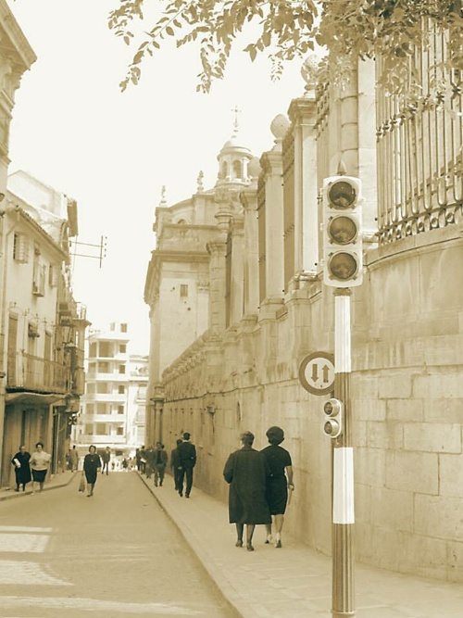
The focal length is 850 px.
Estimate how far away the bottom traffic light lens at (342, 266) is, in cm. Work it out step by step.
Endpoints: (327, 266), (357, 266)
True span ≈ 21.4 cm
Span in pixels = 357 - 327 = 30 px
Depth = focal length × true span / span in pixels = 850 × 21.4 / 30 = 606.3 cm
